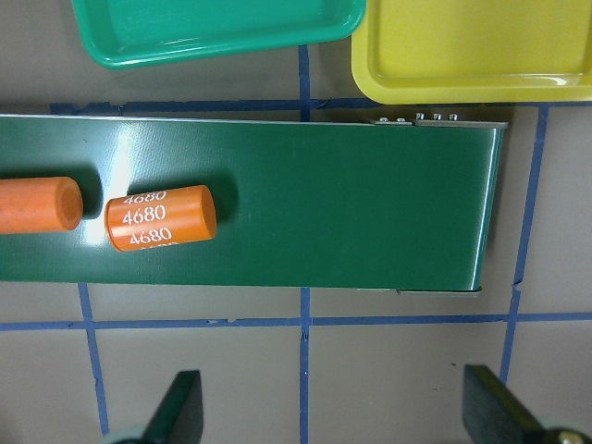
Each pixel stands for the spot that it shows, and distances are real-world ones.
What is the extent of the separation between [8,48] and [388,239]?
39.9 centimetres

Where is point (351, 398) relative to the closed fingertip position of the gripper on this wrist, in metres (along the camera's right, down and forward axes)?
(0.052, 0.155, 0.358)

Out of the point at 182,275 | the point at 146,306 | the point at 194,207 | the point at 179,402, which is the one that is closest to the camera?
the point at 179,402

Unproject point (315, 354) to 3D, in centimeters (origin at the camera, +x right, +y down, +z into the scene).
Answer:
(2.1, 15.4, 50.0)

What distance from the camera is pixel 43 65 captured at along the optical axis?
0.41m

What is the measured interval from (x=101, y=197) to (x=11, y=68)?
0.543 ft

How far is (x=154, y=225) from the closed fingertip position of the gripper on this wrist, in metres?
0.24

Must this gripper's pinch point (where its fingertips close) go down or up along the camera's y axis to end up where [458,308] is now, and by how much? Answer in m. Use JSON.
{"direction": "down", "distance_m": 0.040}

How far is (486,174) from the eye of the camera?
14.59 inches

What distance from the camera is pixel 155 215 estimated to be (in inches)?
13.88

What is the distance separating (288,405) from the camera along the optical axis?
0.52 metres

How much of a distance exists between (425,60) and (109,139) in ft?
0.97

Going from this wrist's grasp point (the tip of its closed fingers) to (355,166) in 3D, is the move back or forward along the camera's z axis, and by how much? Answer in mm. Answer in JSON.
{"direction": "forward", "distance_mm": 207}

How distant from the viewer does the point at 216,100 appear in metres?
0.42

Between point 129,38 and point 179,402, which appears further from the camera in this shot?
point 129,38

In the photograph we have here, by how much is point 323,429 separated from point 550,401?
28.1 centimetres

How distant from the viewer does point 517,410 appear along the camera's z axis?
114 millimetres

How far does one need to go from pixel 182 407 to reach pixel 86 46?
0.37 metres

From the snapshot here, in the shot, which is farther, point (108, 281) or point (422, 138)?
point (108, 281)

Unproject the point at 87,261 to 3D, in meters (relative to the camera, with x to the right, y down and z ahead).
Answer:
(-0.192, 0.036, 0.392)

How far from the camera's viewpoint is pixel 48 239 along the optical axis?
0.39 meters

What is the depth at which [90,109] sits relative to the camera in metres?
0.42

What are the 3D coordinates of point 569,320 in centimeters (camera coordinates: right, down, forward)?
(31.2, 11.3, 49.2)

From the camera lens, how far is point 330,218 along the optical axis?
380 millimetres

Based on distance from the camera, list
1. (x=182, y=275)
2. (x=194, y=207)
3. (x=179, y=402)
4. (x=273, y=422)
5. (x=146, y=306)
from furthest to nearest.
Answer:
(x=273, y=422) → (x=146, y=306) → (x=182, y=275) → (x=194, y=207) → (x=179, y=402)

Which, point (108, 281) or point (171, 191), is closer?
point (171, 191)

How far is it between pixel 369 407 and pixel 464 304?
17.1 centimetres
